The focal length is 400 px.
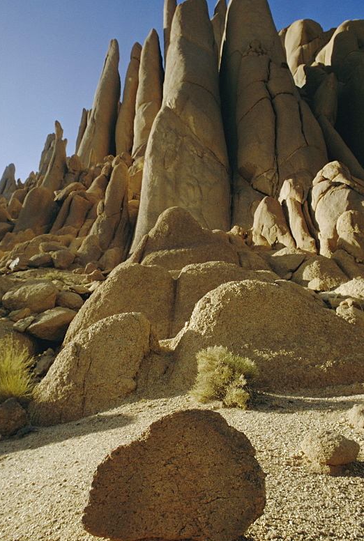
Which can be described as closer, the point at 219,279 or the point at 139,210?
the point at 219,279

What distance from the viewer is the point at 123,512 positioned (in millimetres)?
2257

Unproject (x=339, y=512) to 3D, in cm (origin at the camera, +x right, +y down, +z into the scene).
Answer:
(95, 145, 241)

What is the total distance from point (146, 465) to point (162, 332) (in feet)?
16.4

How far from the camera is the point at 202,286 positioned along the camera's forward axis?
295 inches

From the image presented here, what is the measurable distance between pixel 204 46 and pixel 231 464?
1093 inches

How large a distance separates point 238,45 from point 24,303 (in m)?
22.8

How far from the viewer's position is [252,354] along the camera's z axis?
207 inches

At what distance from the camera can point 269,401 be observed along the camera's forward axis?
4.34 meters

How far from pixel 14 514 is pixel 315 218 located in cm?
1222

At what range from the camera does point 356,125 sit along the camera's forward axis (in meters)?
22.3

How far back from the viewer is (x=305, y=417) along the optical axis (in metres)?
3.79

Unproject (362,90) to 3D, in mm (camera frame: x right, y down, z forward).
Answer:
(10091, -10014, 22444)

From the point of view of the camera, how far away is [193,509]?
2.28 metres

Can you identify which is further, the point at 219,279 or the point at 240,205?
the point at 240,205

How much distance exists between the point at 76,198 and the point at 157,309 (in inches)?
685

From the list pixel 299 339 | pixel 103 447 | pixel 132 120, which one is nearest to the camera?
pixel 103 447

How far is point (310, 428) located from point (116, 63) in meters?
44.2

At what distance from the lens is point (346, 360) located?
503 centimetres

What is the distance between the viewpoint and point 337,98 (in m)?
24.1

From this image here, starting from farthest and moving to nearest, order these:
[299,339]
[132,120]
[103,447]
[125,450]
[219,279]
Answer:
[132,120] → [219,279] → [299,339] → [103,447] → [125,450]

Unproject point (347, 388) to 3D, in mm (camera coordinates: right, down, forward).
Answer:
(1926, 1375, 4683)

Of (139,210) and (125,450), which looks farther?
(139,210)
